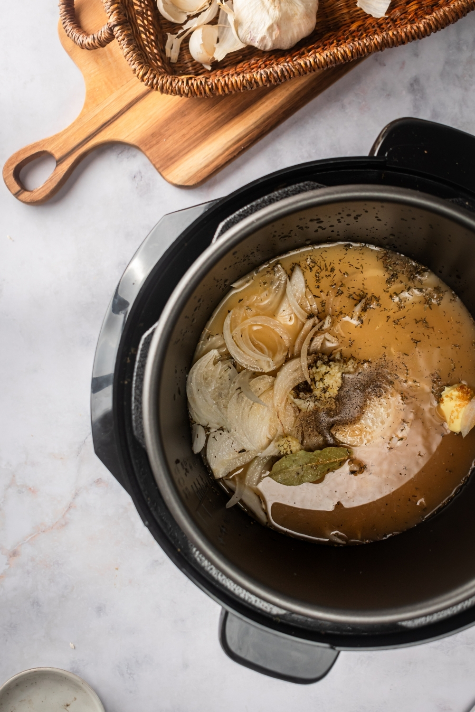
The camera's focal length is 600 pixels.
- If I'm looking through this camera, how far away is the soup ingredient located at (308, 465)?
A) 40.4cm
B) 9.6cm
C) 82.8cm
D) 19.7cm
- A)
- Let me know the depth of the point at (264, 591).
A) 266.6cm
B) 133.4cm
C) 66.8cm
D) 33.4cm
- D)
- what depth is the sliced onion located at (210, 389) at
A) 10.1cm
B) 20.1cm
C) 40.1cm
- C)
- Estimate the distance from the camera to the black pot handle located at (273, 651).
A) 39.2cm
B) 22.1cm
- A)
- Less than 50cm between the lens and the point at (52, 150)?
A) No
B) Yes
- B)
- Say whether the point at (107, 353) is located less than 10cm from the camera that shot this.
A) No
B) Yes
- A)
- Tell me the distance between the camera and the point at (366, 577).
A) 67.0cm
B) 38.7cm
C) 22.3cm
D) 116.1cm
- B)
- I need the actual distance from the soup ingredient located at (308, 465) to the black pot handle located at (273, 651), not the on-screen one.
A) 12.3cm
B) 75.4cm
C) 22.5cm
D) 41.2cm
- A)
